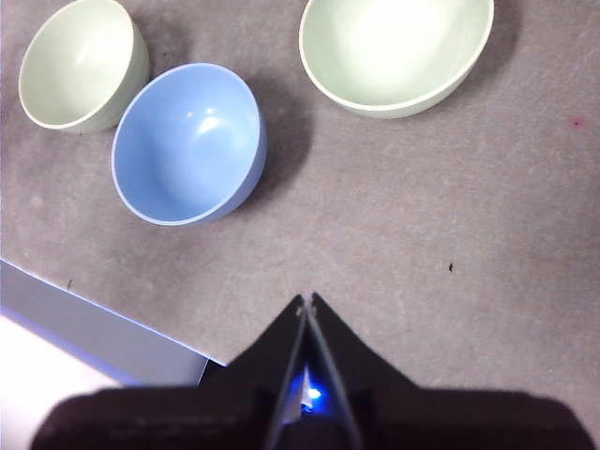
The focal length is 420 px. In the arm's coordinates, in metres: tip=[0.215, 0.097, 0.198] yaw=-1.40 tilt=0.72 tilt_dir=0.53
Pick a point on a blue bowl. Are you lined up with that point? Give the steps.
Blue bowl: at (187, 142)
Spot straight below the gripper: (381, 334)
Offset right in the image ≈ -0.172 m
Offset up in the image ≈ 0.173 m
Image right, in the arm's axes = (cos(yaw), sin(yaw)) = (cos(-1.40), sin(-1.40)) = (0.170, -0.985)
Image up, in the arm's axes = (-sin(yaw), cos(yaw)) = (0.985, 0.170)
Move = offset right × image right + offset up × image up = -0.172 × (0.170, -0.985) + 0.173 × (0.985, 0.170) = (0.141, 0.199) m
Target = tip + move = (0.215, 0.097) + (0.141, 0.199) = (0.356, 0.296) m
Length of the move = √(0.141² + 0.199²) = 0.244 m
Lined up (within 0.02 m)? 0.244 ≥ 0.02, so no
